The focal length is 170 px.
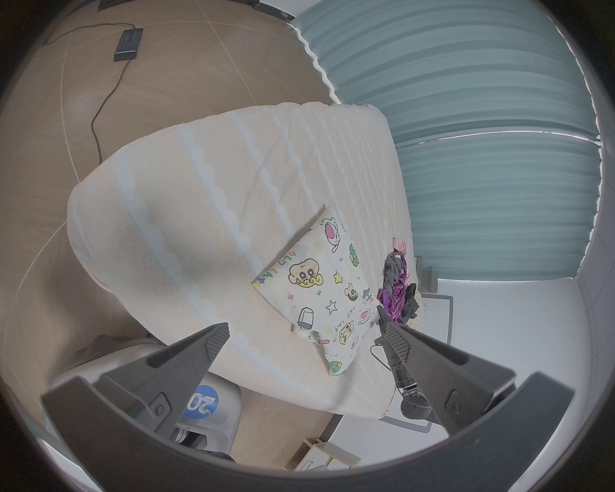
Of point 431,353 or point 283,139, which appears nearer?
point 431,353

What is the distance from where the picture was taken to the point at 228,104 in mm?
540

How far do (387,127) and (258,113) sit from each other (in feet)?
3.62

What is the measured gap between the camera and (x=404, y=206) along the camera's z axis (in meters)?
1.05

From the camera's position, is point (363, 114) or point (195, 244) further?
point (363, 114)

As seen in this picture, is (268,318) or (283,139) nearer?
(268,318)

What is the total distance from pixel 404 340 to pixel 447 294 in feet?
7.63

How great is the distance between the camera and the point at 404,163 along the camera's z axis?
1.31 metres

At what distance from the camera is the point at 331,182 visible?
0.34 meters

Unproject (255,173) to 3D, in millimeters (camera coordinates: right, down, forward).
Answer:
(-66, -94, 199)

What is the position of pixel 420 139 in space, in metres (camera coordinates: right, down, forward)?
(0.957, -0.908, 1.086)

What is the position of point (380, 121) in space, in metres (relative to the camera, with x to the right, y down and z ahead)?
(0.430, -0.732, 0.785)

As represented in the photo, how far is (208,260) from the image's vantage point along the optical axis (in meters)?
0.15

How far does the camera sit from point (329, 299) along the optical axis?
239 mm

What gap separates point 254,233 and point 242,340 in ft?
0.43

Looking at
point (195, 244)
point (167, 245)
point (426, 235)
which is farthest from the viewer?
point (426, 235)

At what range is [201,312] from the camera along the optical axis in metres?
0.14

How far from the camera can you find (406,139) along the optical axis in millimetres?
1167

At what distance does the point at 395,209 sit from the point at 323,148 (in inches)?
25.29

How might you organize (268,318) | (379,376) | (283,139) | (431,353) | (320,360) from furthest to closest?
(379,376)
(320,360)
(283,139)
(268,318)
(431,353)

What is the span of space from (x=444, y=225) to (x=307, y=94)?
1.77 meters

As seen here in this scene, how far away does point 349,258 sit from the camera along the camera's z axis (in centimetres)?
28.2
